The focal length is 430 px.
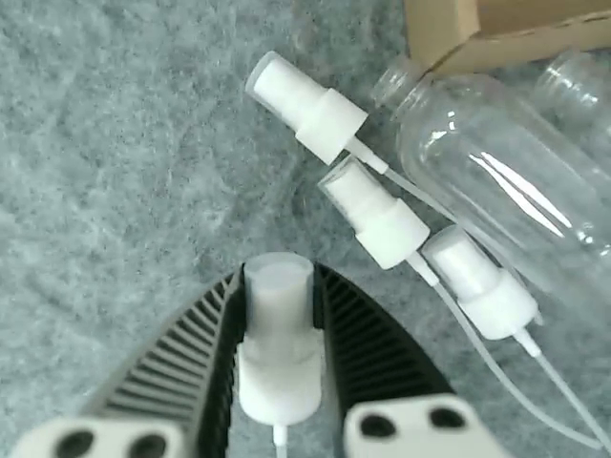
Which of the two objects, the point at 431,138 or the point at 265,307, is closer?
the point at 265,307

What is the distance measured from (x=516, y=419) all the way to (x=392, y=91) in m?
0.144

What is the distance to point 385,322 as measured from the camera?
10.7cm

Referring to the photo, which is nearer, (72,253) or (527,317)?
(527,317)

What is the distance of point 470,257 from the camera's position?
0.159m

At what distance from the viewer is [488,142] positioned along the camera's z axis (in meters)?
0.168

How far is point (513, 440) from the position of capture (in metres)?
0.181

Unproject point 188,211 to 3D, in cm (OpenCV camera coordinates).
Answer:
(-4.7, -0.8, 17.6)

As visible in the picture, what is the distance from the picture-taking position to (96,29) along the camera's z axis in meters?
0.175

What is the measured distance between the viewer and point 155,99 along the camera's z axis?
0.175 m

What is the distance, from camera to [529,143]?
0.551 ft

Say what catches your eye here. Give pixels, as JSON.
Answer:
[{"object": "clear bottle", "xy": [488, 182]}]

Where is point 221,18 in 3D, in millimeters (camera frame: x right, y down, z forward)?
(-33, -85, 172)

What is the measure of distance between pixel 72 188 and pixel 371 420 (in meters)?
0.157

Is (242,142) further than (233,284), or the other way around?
(242,142)

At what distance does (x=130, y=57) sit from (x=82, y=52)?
2.0 centimetres

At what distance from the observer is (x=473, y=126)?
165 mm

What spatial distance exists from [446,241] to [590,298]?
6.5 cm
